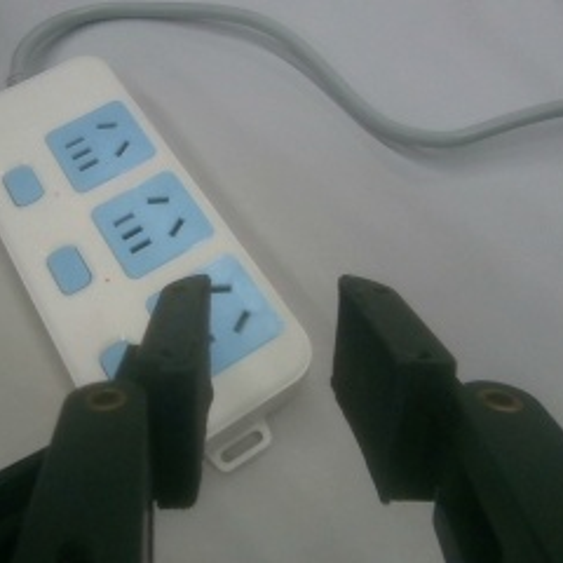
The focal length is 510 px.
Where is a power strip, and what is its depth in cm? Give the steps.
Position in the image: (111, 226)
Edge pixels: (47, 329), (213, 206)
Span in the image = sqrt((213 - 47)^2 + (329 - 206)^2) = 207 px
Real span ≈ 7.1 cm
Distance from the camera = focal length * real span / span in the image = 510 * 7.1 / 207 = 17.5 cm
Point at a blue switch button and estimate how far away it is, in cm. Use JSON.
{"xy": [66, 263], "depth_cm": 17.5}
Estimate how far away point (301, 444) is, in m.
0.178
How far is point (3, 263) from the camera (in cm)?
20.9
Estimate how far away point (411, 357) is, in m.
0.073
